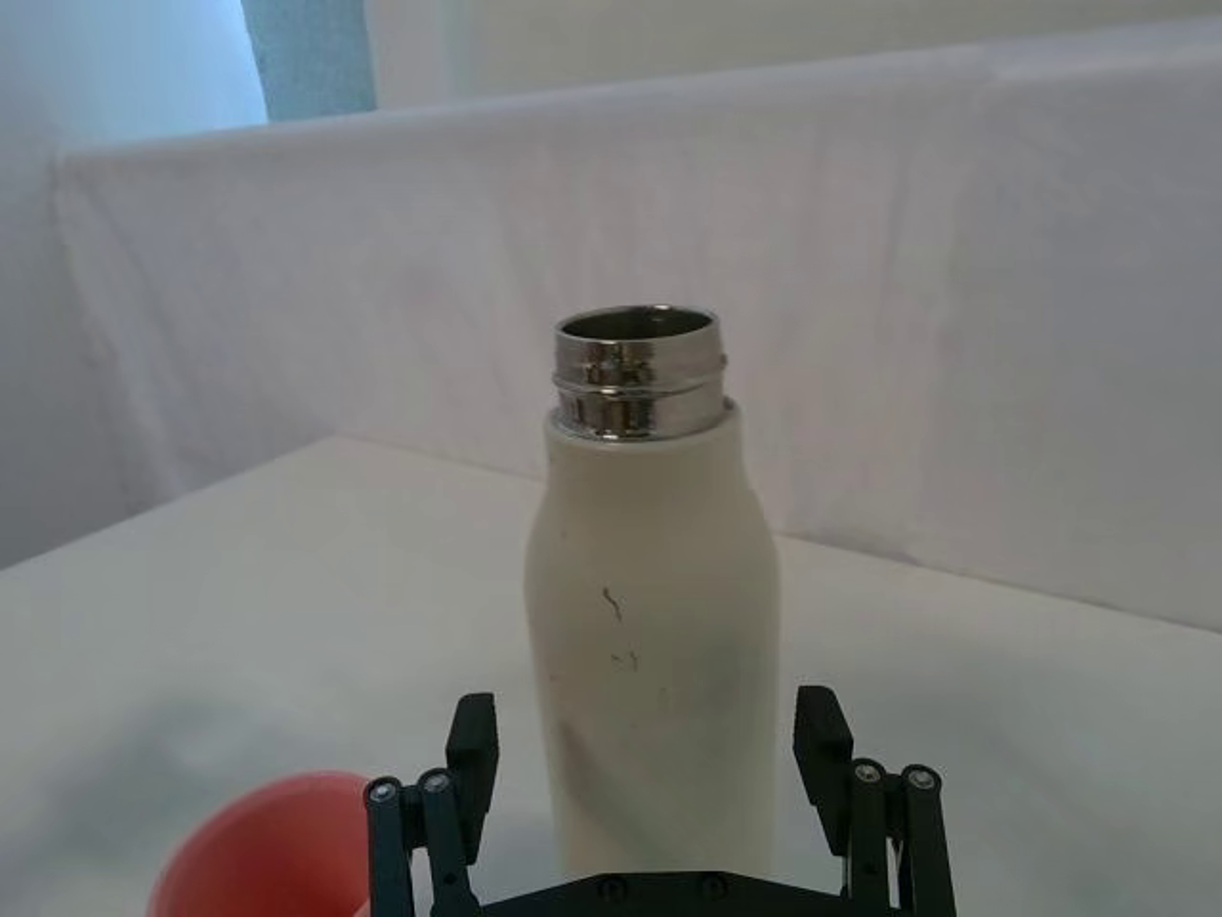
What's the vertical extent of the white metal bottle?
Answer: It stands 8.7 inches high.
